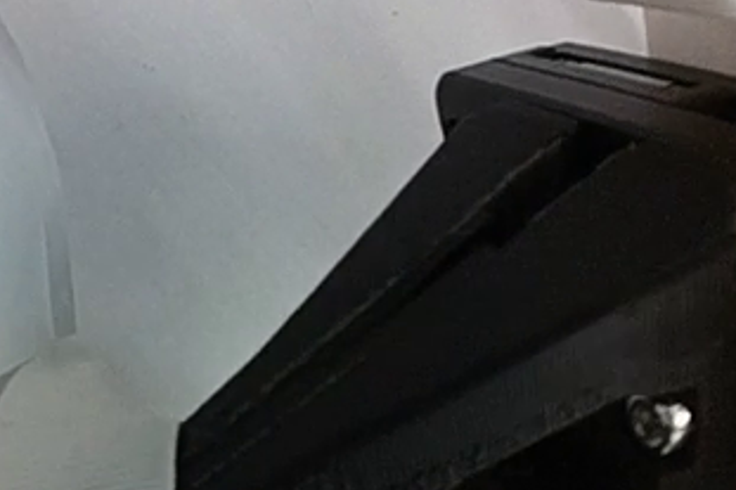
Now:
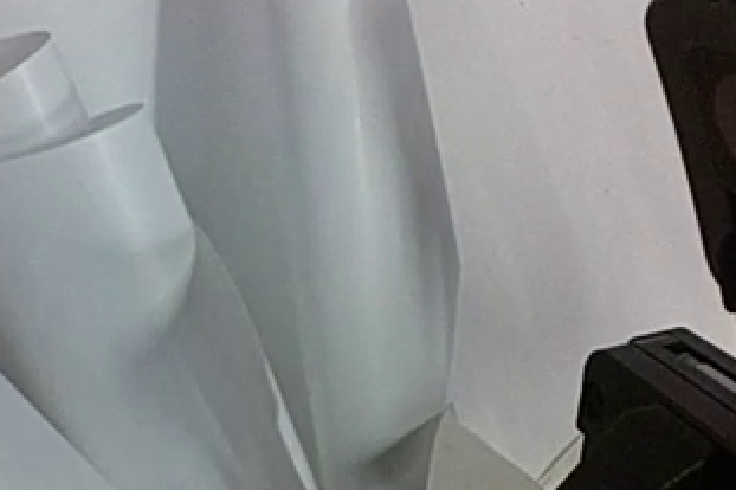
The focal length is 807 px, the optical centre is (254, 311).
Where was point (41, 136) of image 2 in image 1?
out of view
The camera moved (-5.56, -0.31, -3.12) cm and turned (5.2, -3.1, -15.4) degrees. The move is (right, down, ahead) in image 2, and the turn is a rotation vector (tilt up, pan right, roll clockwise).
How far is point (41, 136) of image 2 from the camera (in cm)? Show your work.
Same point in image 1: out of view, so can't triangulate
Depth: about 9.1 cm
